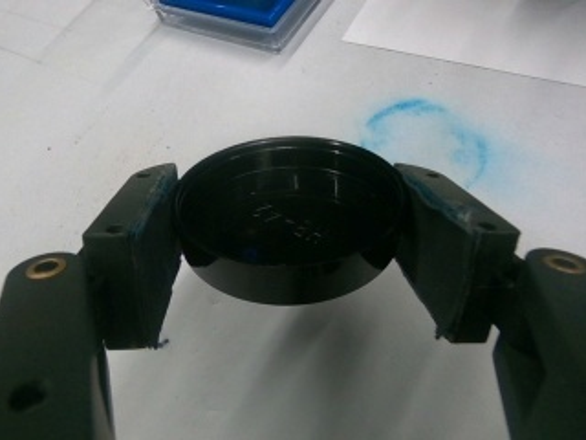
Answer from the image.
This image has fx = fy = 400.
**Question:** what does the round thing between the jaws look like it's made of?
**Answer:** It looks like shiny black plastic.

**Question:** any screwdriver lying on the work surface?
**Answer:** No, there's no screwdriver in view.

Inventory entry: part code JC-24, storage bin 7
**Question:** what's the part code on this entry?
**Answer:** JC-24

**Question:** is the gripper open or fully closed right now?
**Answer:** It's partly open, with its jaws apart on either side of a round black object.

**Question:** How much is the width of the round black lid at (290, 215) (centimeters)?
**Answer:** 4.7

